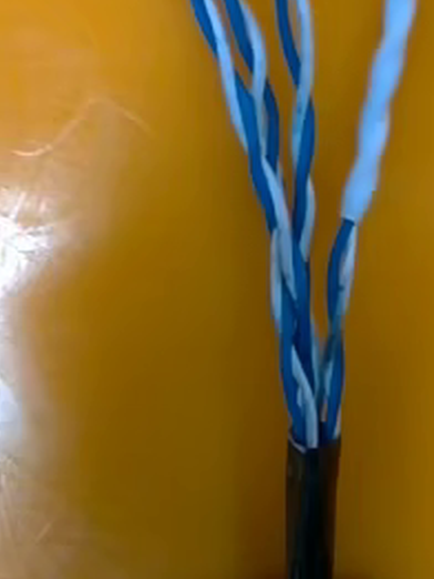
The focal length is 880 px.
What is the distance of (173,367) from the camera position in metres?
0.092

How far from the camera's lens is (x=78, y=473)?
0.098 meters

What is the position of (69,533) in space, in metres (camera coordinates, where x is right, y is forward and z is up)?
(-0.016, 0.101, -0.026)

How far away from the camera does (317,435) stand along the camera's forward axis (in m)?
0.092

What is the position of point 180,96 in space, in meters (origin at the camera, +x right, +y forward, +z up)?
(-0.003, 0.081, 0.018)

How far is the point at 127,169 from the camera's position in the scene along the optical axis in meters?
0.085

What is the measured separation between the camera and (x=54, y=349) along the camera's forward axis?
0.093 m

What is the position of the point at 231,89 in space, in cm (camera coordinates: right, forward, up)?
(0.1, 8.1, 1.9)

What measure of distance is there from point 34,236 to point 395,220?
1.40 inches

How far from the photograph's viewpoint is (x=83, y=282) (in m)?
0.090

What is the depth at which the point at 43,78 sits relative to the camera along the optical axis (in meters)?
0.082

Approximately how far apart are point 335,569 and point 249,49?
58 millimetres

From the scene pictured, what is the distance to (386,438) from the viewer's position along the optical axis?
0.307 ft

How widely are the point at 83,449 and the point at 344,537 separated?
0.030 metres

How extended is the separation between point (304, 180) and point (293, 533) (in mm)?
38

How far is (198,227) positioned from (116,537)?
0.037m

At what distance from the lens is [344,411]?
0.093 meters
